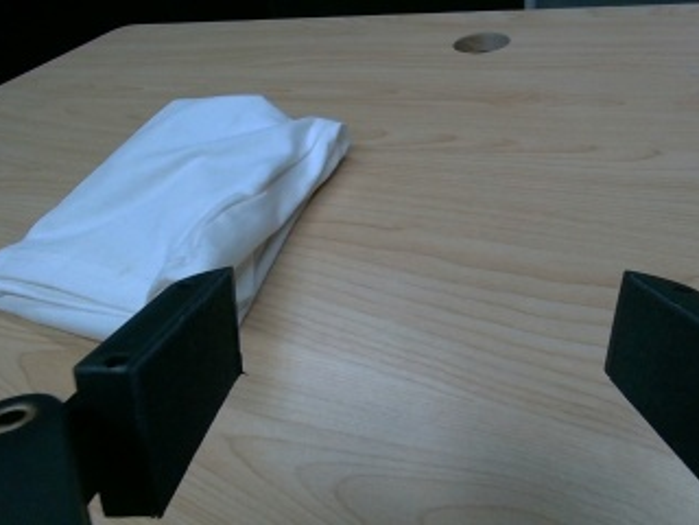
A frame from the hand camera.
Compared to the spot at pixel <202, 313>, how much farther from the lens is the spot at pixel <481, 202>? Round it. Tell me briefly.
Looks like 17 centimeters.

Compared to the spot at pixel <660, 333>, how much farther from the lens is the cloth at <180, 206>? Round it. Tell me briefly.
Looks like 17 centimeters.

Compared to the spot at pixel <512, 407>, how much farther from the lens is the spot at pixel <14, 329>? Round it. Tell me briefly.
Looks like 9 centimeters.

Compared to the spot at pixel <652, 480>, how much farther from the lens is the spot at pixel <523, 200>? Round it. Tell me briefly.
Looks like 11 centimeters.

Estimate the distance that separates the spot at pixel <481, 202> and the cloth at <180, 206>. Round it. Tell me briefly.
Around 16 centimeters.

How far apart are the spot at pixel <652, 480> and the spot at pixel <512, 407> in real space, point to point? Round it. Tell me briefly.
Roughly 5 centimeters in a straight line.

